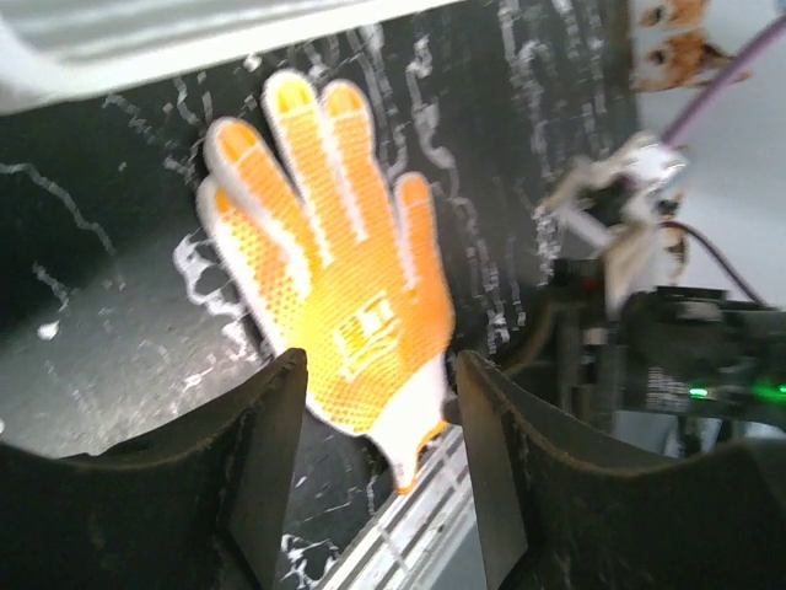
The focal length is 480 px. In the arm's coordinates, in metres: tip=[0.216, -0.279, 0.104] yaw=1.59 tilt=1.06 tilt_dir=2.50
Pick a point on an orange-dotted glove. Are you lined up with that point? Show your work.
Orange-dotted glove: pixel (334, 263)
Spot straight below the gripper: (226, 326)
Error right in the picture ~ 0.057 m
Error up in the picture ~ 0.026 m
Picture right, in the arm's axes = (cos(yaw), sin(yaw)) = (cos(1.59), sin(1.59)) = (-0.019, 1.000)
Picture up, in the arm's axes = (-sin(yaw), cos(yaw)) = (-1.000, -0.019)
Move = error right * picture right + error up * picture up = 0.057 * (-0.019, 1.000) + 0.026 * (-1.000, -0.019) = (-0.027, 0.057) m
Target = tip + move = (0.216, -0.279) + (-0.027, 0.057) = (0.189, -0.222) m
Distance to move = sqrt((-0.027)**2 + 0.057**2) = 0.063 m
Lined up (within 0.02 m)? 0.063 >= 0.02, so no
